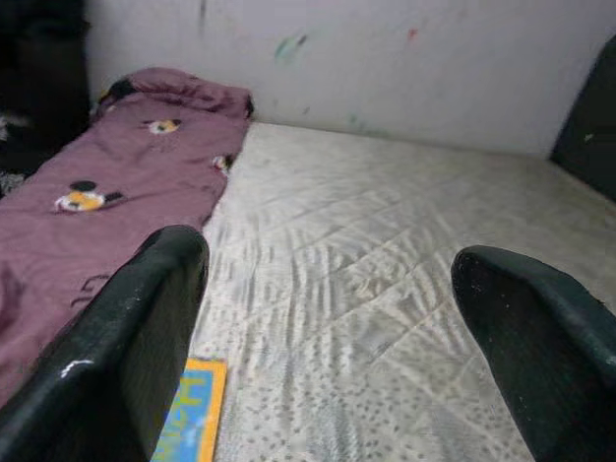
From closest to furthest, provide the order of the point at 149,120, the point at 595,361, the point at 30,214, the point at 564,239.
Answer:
the point at 595,361
the point at 30,214
the point at 564,239
the point at 149,120

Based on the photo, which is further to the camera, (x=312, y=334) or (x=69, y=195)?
(x=69, y=195)

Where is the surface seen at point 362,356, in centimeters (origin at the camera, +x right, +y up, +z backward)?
(8.2, -18.7, -59.8)

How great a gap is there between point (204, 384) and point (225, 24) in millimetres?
1237

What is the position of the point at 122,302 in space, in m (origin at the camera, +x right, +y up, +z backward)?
(-0.030, -0.012, -0.065)

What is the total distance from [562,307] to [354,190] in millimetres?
1046

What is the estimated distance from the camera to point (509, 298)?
0.263 feet

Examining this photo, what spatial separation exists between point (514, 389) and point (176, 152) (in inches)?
43.36

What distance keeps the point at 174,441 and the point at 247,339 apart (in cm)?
17.7

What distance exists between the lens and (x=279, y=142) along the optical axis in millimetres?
1339

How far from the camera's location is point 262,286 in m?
0.699

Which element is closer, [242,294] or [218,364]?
[218,364]

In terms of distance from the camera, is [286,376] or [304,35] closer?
[286,376]

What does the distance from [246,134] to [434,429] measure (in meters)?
1.079

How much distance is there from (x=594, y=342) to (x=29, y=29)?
129.9 centimetres

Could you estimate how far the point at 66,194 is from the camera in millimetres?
848

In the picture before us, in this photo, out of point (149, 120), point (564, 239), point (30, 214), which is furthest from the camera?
point (149, 120)

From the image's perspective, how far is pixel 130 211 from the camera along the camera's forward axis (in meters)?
0.819

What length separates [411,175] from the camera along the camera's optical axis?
1.267m

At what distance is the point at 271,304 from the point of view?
664mm

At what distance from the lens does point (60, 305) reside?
537mm

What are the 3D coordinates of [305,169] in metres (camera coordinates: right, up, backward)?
(-0.007, 0.178, -1.175)

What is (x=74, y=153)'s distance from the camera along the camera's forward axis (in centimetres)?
99.4
